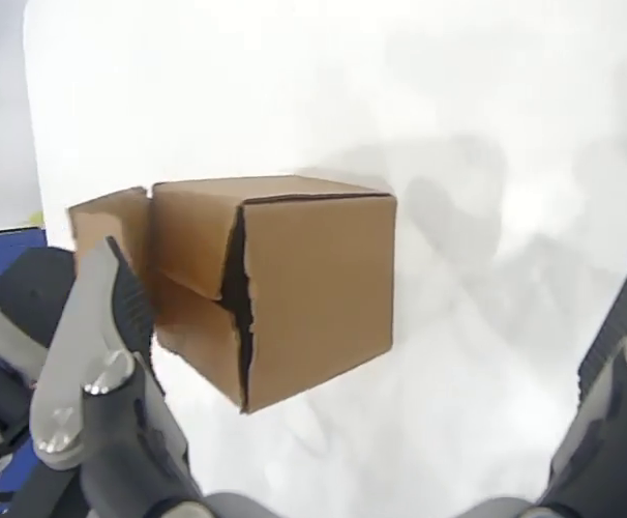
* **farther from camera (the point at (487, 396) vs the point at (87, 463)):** the point at (487, 396)
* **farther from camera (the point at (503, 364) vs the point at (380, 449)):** the point at (380, 449)
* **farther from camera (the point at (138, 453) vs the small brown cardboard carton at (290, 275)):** the small brown cardboard carton at (290, 275)
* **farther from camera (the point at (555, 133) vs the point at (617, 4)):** the point at (555, 133)
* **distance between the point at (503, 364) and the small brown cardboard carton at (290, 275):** 4 in
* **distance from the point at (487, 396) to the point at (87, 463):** 7 in
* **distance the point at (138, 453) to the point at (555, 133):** 6 in
